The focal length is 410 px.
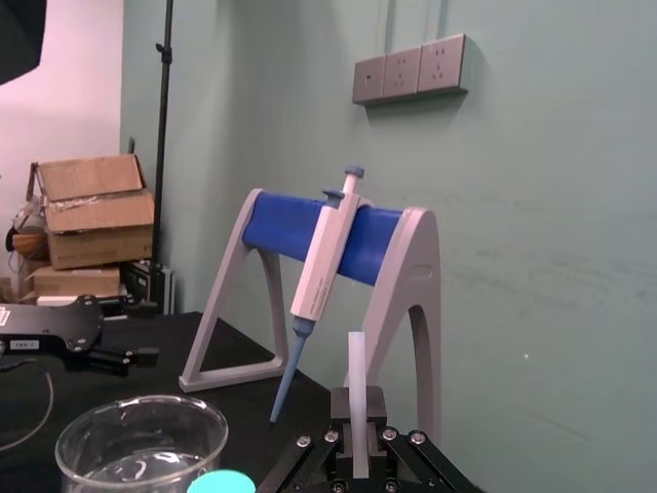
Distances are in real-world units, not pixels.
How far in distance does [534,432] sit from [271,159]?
92.0 cm

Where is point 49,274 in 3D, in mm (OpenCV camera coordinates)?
(-1087, 83, 1540)

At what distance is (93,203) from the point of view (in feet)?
5.29

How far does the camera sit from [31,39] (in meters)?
1.05

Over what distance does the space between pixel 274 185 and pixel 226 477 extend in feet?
3.32

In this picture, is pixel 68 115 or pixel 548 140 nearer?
pixel 548 140

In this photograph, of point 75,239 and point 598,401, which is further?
point 75,239

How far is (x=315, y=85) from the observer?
1.02 m

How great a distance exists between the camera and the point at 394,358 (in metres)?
0.82

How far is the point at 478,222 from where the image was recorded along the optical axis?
70.0 centimetres

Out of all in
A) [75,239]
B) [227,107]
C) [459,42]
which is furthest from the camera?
[75,239]

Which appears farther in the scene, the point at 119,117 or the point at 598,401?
the point at 119,117

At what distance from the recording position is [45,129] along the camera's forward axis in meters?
2.14

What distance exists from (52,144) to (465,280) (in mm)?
2369

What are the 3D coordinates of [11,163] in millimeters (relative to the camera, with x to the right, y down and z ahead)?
(-1675, -467, 2092)

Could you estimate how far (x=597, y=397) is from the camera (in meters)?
0.56

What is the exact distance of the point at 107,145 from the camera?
2336 millimetres

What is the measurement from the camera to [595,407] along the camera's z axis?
1.861 feet

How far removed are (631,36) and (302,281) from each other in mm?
560

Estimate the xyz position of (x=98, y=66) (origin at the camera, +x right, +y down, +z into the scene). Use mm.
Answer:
(-1301, -1037, 2222)

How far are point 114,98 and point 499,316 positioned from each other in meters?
2.45

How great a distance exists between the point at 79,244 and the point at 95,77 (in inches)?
45.64

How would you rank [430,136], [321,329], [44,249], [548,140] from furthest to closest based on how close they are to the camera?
1. [44,249]
2. [321,329]
3. [430,136]
4. [548,140]
